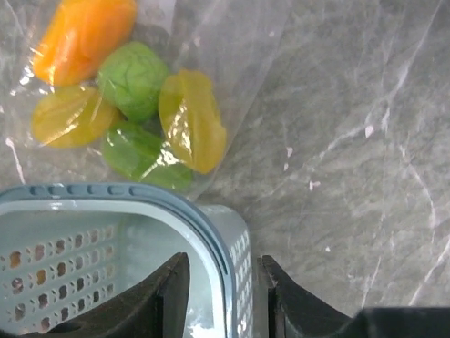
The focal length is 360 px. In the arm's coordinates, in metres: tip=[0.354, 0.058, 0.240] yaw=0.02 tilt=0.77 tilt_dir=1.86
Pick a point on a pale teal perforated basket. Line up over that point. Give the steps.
Pale teal perforated basket: at (56, 250)
Going straight down, the gripper lands at: (288, 201)
Offset right in the image ~ -0.198 m
Offset up in the image ~ -0.040 m
Image right, in the arm's axes = (cos(yaw), sin(yaw)) = (cos(0.02), sin(0.02)) = (1.000, 0.020)
Image up, in the arm's axes = (-sin(yaw), cos(yaw)) = (-0.020, 1.000)
Move = offset right * image right + offset up * image up = -0.198 * (1.000, 0.020) + (-0.040) * (-0.020, 1.000) = (-0.197, -0.044) m
New position = tip + move = (0.354, 0.058) + (-0.197, -0.044) = (0.157, 0.014) m
Distance to move = sqrt((-0.197)**2 + (-0.044)**2) = 0.202 m
Lined up before moving (within 0.02 m)? 0.202 >= 0.02, so no
